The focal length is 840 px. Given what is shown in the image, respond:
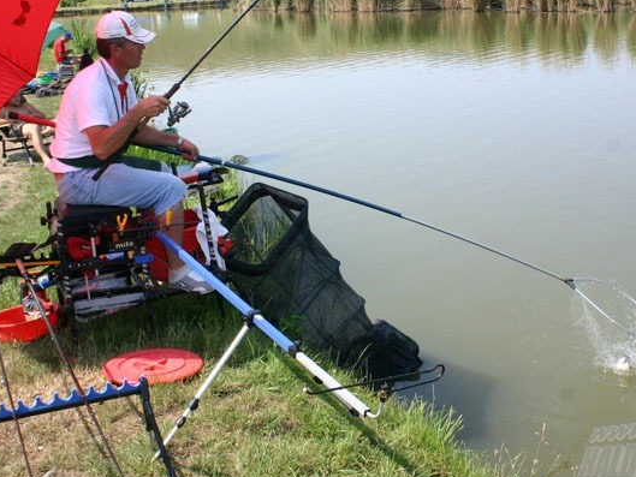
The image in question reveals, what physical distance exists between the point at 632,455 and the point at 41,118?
172 inches

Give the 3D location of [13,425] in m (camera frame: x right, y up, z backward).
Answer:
(-1.39, -0.86, -3.99)

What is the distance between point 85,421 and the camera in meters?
3.95

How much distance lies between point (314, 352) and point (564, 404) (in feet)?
5.09

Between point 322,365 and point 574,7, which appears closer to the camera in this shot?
point 322,365

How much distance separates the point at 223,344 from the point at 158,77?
51.4ft

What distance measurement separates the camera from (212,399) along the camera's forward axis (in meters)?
4.07

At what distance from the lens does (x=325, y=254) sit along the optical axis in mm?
4987

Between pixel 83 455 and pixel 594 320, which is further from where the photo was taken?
pixel 594 320

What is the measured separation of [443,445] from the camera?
3.93 m

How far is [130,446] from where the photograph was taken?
12.1 feet

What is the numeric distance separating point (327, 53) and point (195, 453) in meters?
20.0

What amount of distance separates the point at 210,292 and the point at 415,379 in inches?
54.4

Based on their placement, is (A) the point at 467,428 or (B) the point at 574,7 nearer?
(A) the point at 467,428

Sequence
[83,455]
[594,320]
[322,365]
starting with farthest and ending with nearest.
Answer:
1. [594,320]
2. [322,365]
3. [83,455]

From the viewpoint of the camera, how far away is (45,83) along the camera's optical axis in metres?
15.2

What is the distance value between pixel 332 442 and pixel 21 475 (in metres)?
1.30

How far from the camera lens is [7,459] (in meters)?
3.69

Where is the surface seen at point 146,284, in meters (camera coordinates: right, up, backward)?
(-0.94, -0.25, -4.68)

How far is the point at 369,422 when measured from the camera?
399cm

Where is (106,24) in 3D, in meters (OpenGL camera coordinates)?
(-1.07, 1.08, -4.30)

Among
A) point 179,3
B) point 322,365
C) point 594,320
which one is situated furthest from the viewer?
point 179,3

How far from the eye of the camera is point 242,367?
4.39 metres
